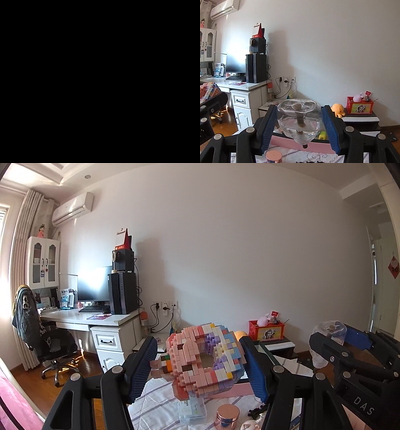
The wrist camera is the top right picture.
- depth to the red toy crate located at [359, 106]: 124 cm
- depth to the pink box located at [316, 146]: 33 cm
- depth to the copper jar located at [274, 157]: 25 cm
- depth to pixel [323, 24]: 141 cm
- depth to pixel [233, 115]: 187 cm
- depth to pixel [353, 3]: 126 cm
